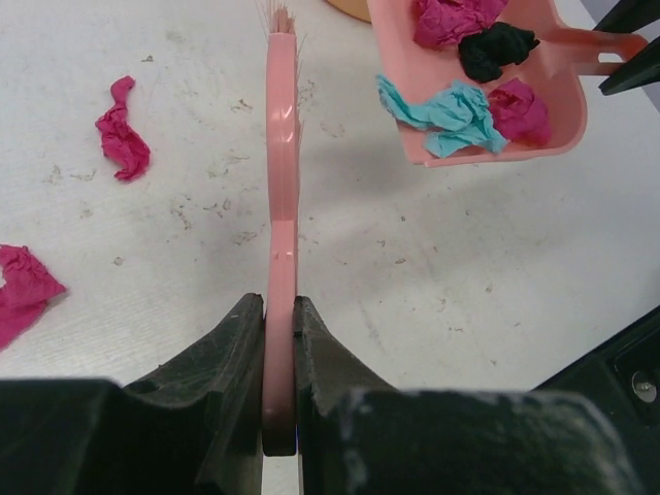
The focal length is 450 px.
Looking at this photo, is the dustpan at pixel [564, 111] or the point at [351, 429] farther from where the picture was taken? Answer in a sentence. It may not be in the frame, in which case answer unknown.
The dustpan at pixel [564, 111] is further.

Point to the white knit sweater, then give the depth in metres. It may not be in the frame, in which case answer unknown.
unknown

